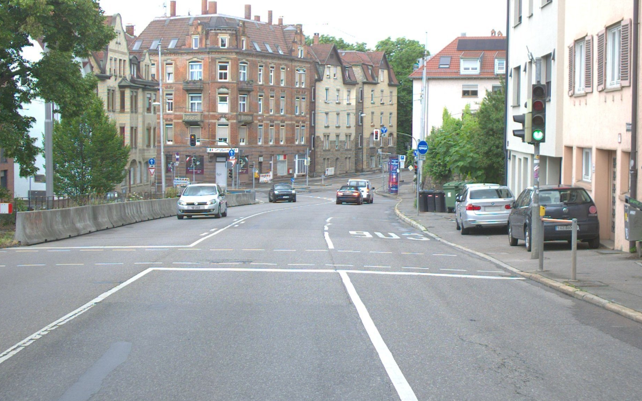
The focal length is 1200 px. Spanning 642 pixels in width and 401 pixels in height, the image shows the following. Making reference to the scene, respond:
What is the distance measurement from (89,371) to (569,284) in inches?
443

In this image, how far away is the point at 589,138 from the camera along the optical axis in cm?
3080

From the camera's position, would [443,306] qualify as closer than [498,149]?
Yes

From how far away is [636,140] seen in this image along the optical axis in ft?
82.6

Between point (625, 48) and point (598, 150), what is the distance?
3418mm

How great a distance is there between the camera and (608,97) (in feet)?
92.4

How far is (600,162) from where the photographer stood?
30040mm

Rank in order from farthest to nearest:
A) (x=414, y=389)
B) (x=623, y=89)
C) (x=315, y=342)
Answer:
(x=623, y=89), (x=315, y=342), (x=414, y=389)

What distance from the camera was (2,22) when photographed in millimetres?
34747

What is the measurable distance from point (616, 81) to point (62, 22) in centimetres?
1803

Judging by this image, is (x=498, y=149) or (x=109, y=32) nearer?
(x=109, y=32)

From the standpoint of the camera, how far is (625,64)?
88.2 feet

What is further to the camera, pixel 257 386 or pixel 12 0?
pixel 12 0

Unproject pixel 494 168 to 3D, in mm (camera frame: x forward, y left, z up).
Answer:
(48173, -6967, 1255)

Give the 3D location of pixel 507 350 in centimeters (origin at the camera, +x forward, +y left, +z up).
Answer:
(1155, -179, -143)

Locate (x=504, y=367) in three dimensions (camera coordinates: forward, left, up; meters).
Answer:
(10.38, -1.58, -1.44)

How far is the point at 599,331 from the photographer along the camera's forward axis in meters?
13.6

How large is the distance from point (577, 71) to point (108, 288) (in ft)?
63.2

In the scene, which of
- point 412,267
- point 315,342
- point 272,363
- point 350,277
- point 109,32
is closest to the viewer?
point 272,363

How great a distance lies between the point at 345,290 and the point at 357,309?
2.50 metres

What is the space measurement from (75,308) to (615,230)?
16.8 m

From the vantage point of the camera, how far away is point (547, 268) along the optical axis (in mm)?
23043

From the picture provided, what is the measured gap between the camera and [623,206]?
27984 mm
